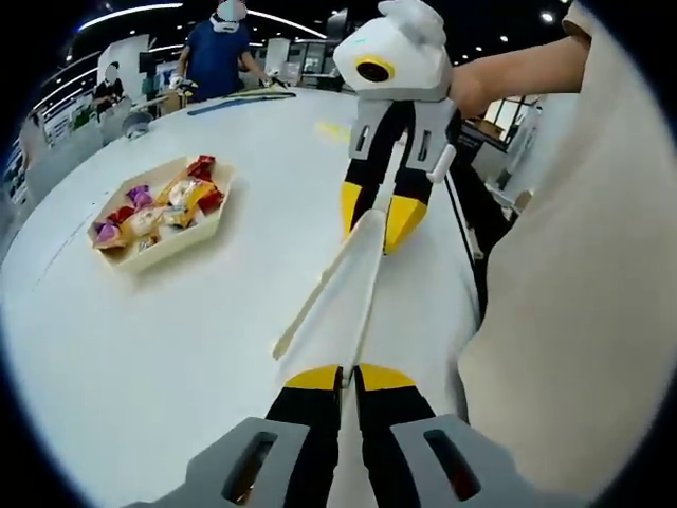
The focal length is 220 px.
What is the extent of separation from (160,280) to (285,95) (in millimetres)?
1167

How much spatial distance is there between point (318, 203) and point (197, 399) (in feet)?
0.782

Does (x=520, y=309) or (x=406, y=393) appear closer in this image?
(x=406, y=393)

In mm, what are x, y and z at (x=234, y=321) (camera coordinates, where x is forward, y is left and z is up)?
(149, 82, -46)

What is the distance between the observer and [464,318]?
0.190 meters

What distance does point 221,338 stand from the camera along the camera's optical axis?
13.8 centimetres

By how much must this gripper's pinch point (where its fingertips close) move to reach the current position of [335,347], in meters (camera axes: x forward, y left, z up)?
(0.028, 0.004, -0.012)

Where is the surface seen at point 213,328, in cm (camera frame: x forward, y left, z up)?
(14.1, 9.7, -5.1)

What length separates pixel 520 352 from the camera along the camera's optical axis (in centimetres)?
11.2

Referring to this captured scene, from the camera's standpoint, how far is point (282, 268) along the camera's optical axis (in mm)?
192

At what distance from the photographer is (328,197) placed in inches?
11.00

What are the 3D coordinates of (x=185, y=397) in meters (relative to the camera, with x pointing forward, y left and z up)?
(0.101, 0.106, -0.092)

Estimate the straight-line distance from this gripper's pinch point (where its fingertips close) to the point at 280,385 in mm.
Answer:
50

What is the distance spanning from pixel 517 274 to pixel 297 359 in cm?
19.6

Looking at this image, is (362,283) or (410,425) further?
(362,283)

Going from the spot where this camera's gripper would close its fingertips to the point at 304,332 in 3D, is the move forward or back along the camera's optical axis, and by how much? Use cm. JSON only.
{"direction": "forward", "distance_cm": 3.2}

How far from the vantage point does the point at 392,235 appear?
0.161m

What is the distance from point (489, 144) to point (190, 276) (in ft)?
10.065

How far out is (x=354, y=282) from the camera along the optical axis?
19.6 centimetres

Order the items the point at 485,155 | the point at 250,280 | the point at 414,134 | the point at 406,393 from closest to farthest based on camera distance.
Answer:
the point at 406,393 < the point at 414,134 < the point at 250,280 < the point at 485,155

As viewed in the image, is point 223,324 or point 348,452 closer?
point 348,452

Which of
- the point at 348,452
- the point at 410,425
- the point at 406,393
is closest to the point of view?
the point at 410,425

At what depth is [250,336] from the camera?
145 millimetres

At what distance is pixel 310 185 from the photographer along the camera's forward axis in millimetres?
292

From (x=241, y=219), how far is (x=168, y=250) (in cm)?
8.9

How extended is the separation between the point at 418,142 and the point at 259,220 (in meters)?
0.174

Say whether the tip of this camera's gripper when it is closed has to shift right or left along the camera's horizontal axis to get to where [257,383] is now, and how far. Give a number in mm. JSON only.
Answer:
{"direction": "left", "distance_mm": 54}
